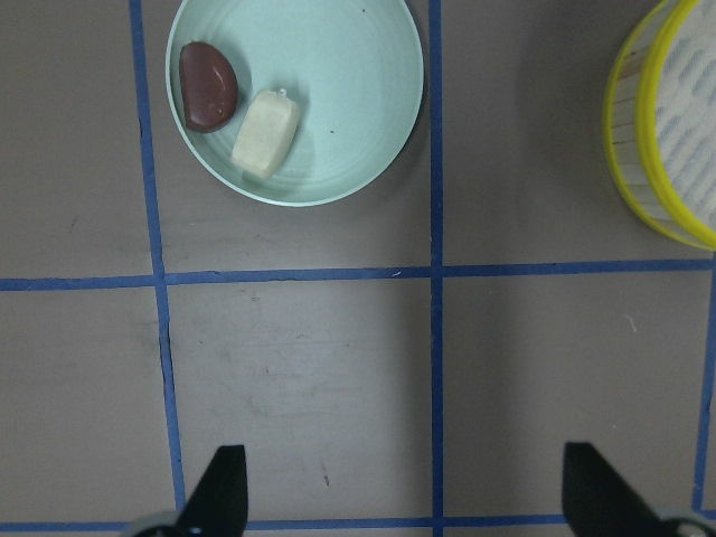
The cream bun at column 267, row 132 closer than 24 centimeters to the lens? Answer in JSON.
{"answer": false}
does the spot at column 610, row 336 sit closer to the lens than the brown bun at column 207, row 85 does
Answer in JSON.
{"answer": false}
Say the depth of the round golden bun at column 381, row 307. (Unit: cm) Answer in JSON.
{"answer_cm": null}
